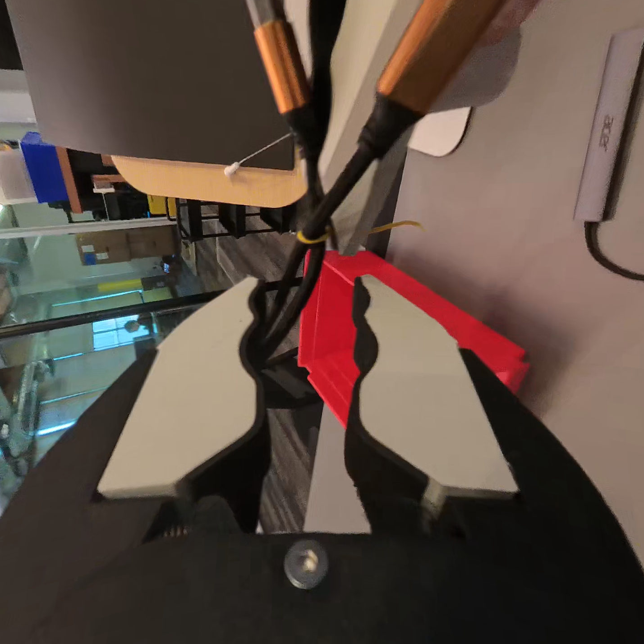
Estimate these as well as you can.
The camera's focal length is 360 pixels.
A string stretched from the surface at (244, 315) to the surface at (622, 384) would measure 32.8 centimeters.
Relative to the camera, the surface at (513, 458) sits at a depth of 6.8 centimeters.
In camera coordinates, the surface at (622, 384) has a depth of 29.7 centimeters.
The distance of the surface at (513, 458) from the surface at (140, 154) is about 42.7 centimeters.
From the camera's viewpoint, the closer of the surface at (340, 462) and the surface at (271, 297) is the surface at (340, 462).
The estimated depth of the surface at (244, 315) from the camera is 10.2 centimeters.
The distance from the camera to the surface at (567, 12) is 27.2 centimeters.
